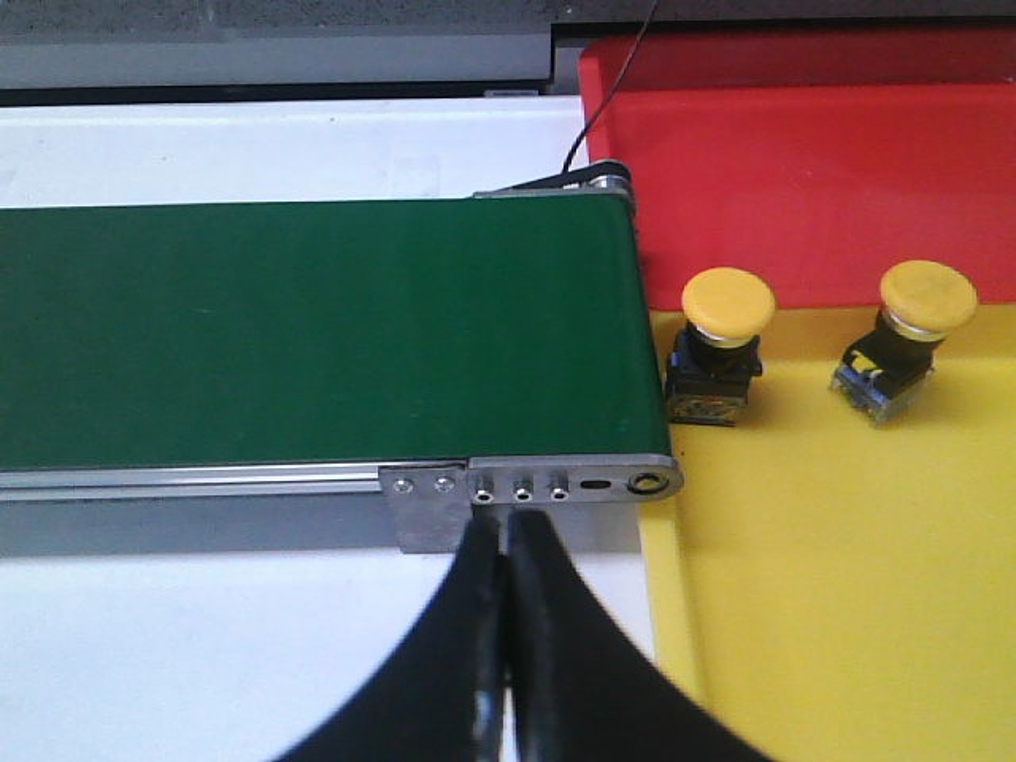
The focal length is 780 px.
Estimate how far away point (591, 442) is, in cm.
29.4
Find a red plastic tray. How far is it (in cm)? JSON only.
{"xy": [805, 157], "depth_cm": 50.6}
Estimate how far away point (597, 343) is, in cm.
32.3
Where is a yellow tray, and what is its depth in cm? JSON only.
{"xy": [831, 559], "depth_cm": 33.3}
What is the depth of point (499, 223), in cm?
37.1
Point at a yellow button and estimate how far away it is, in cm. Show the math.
Position in the image: (724, 300)
Opposite edges: (687, 283), (767, 322)
Size in the image = sqrt((767 - 687)^2 + (322 - 283)^2) = 89 px
Physical size: about 3.6 cm
Depth = focal length * physical size / size in the image = 780 * 3.6 / 89 = 31.6 cm
